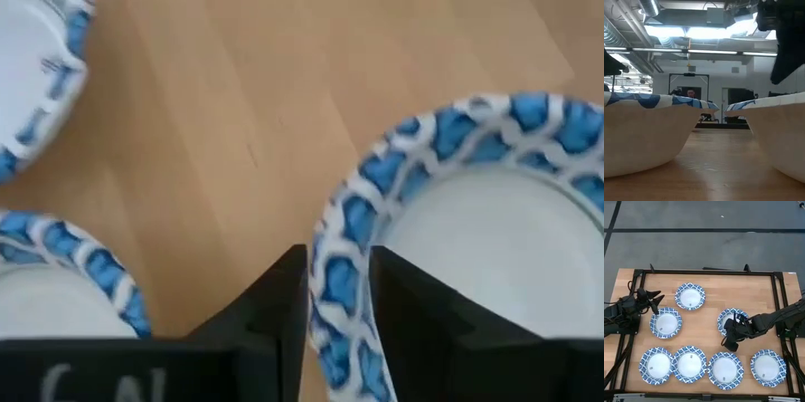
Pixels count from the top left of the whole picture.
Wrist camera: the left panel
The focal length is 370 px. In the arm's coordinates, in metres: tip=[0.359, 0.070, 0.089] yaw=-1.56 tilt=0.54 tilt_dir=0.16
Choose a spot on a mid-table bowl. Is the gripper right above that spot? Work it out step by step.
Mid-table bowl: at (502, 240)
Where the gripper would land: (346, 264)
Error right in the image ≈ 0.086 m
Error up in the image ≈ 0.013 m
Image right, in the arm's axes = (cos(yaw), sin(yaw)) = (cos(-1.56), sin(-1.56)) = (0.011, -1.000)
Image up, in the arm's axes = (-sin(yaw), cos(yaw)) = (1.000, 0.011)
Move = error right × image right + error up × image up = 0.086 × (0.011, -1.000) + 0.013 × (1.000, 0.011) = (0.014, -0.086) m
Target = tip + move = (0.359, 0.070) + (0.014, -0.086) = (0.373, -0.016) m
Length of the move = √(0.014² + (-0.086)²) = 0.087 m
Lined up (within 0.02 m)? 0.087 ≥ 0.02, so no
